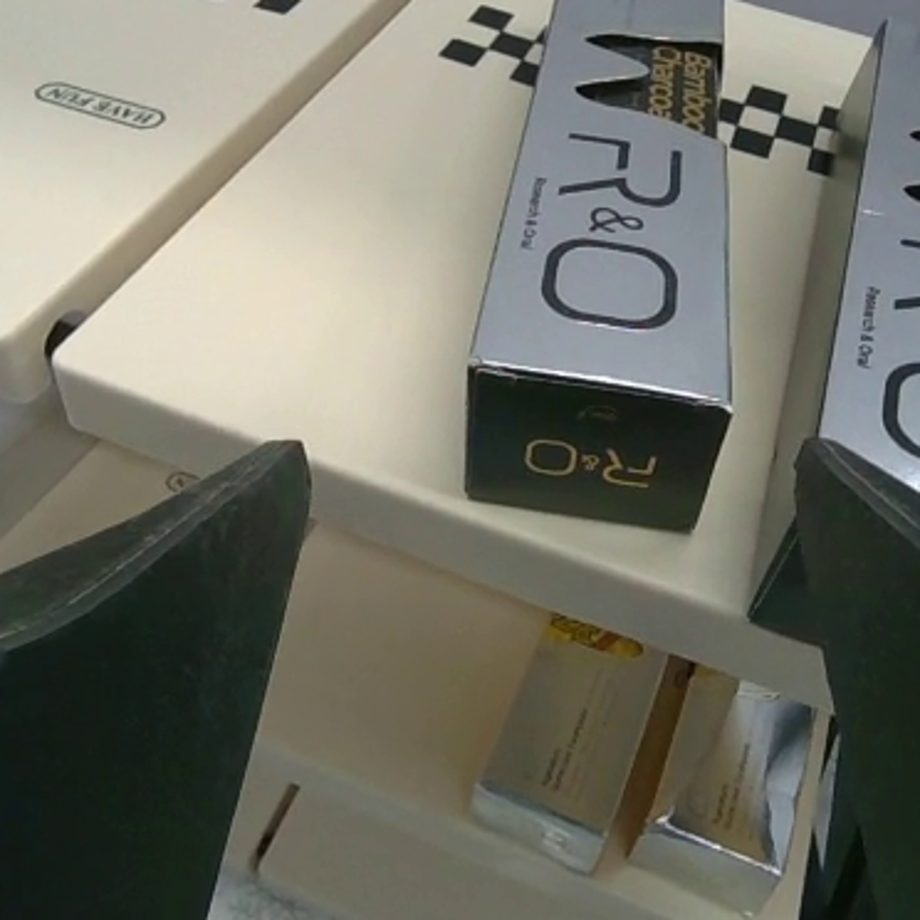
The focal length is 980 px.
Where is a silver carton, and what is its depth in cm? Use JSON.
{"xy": [602, 337], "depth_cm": 17.6}
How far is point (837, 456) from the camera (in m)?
0.134
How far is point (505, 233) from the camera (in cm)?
19.3
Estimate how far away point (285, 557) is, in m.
0.138
